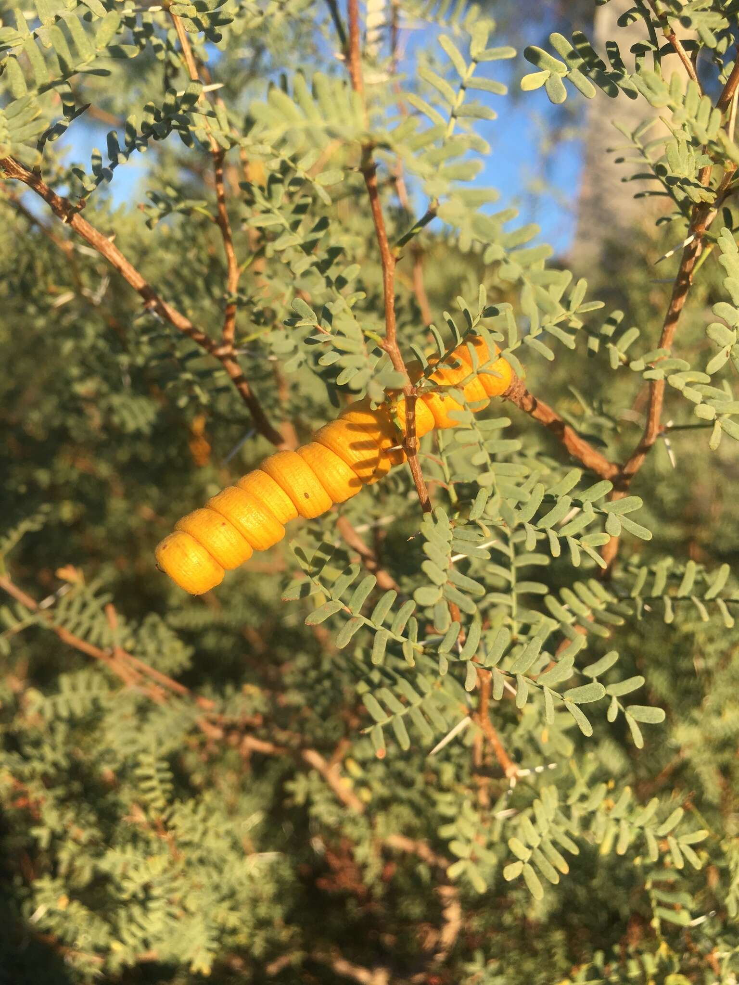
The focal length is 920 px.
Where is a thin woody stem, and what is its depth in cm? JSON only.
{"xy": [220, 199], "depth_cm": 10.4}
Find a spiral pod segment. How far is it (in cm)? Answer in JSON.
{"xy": [321, 472], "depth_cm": 8.7}
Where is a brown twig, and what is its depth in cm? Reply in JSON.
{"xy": [561, 431], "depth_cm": 10.4}
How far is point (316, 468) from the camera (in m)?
0.086
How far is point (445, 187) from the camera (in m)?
0.067
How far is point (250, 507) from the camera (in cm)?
8.6
